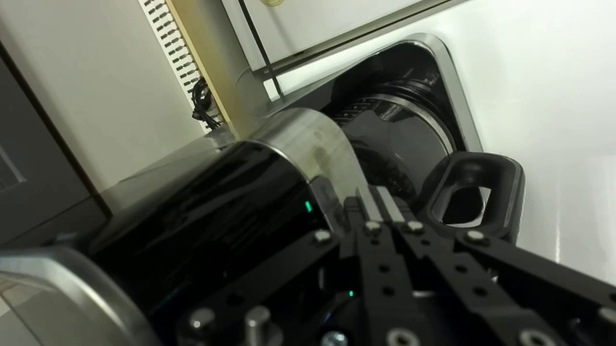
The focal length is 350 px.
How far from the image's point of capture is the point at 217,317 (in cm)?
8.5

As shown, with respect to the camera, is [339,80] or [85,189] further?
[85,189]

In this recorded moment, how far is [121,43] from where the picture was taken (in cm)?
50.6

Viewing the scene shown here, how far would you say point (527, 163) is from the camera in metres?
0.382

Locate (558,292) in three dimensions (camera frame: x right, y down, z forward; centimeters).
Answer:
(7.0, 3.3, 9.9)

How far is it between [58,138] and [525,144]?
0.531m

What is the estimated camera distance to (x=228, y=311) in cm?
8.7

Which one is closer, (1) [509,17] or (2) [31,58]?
(1) [509,17]

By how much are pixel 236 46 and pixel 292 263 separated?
0.629 metres

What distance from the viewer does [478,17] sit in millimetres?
342

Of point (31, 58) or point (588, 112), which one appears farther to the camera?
point (31, 58)

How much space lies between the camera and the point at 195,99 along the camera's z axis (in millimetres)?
565

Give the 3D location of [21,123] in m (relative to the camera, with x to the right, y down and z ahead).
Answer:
(-0.324, -0.058, 0.398)

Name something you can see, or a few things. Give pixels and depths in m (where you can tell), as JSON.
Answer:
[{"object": "carafe handle", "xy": [509, 207], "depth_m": 0.253}, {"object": "green light", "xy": [308, 207], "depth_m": 0.168}, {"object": "silver band", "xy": [308, 140]}, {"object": "coffee machine", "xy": [206, 211]}]

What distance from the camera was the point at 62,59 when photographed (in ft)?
1.446

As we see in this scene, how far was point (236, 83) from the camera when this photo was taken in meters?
0.636

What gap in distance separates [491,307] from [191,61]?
56.7cm

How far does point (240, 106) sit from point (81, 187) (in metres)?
0.279
